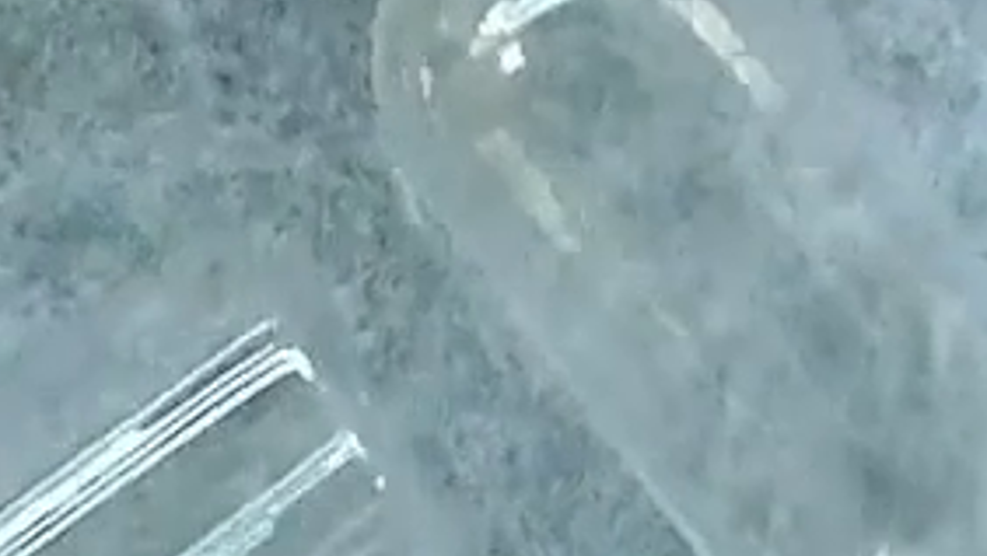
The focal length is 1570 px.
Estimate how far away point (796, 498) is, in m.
0.19
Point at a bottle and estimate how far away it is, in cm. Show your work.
Pixel: (628, 134)
Edges: (543, 372), (878, 107)
Apparent size = √((878 − 543)² + (372 − 107)²) = 427 px
Physical size ≈ 5.0 cm
Distance from the camera = focal length × physical size ÷ apparent size = 1570 × 5.0 ÷ 427 = 18.4 cm
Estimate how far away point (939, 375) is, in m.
0.19
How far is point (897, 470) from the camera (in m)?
0.19
